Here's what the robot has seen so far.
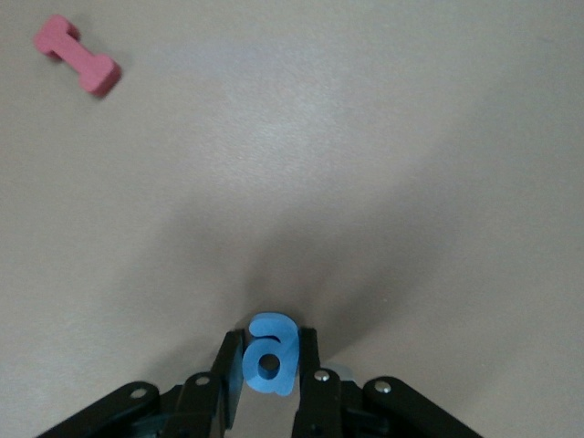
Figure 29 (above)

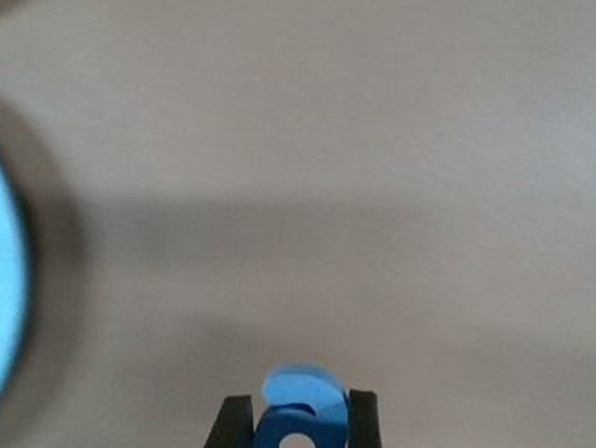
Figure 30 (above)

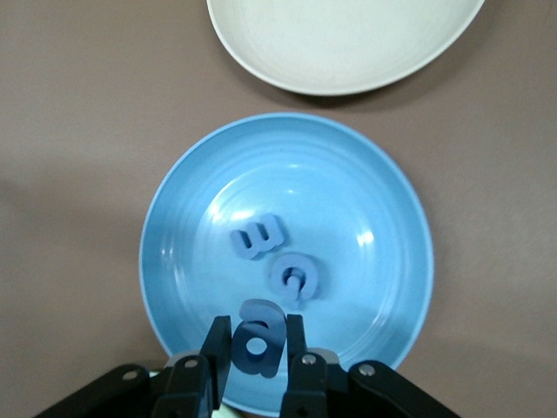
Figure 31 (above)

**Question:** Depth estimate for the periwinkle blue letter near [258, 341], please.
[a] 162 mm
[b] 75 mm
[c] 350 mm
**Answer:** a

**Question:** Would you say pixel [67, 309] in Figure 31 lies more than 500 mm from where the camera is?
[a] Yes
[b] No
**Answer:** b

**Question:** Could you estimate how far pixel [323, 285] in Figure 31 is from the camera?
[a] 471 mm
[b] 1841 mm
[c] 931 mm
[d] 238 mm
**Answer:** d

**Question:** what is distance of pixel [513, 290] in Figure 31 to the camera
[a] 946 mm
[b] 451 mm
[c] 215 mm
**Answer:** c

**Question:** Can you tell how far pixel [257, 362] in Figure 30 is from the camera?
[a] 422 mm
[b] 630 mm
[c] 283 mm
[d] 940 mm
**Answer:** c

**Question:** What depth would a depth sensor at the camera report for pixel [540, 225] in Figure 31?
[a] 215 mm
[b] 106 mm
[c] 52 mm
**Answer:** a

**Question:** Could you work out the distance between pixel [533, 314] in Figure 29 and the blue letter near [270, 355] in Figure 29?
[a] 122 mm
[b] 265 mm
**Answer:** a

